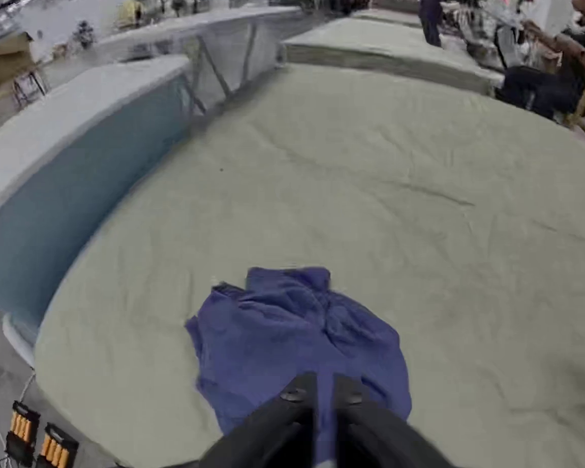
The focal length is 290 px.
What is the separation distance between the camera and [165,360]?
278 mm

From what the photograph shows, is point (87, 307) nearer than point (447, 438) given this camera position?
No

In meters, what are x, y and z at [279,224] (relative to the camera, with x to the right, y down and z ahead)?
(-0.019, -0.013, 0.404)

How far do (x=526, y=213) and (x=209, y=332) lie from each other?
550 mm

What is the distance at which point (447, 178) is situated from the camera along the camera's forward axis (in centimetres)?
47.7

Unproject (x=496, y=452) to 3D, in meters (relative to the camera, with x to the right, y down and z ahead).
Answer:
(0.202, 0.225, 0.186)

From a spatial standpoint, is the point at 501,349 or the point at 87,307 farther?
the point at 87,307

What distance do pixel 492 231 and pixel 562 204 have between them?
0.274 metres

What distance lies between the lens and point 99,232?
40.9cm

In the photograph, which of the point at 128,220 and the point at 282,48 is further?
the point at 282,48

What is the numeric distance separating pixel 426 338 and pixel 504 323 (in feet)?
0.382

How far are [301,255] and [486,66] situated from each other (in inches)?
104.07

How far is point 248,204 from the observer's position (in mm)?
435

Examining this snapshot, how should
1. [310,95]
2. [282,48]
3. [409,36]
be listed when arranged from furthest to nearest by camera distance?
[409,36]
[282,48]
[310,95]

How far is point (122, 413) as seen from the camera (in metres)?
0.235

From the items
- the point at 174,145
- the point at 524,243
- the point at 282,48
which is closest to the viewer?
the point at 524,243

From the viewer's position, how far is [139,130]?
45.7 centimetres

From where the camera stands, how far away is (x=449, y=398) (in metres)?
0.236

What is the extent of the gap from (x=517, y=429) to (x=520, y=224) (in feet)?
1.140

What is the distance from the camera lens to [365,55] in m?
1.243

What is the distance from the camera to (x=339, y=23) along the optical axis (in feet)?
6.840

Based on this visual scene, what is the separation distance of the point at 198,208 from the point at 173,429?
30.8cm

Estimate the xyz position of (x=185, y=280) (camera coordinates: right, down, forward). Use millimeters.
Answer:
(-135, 56, 346)
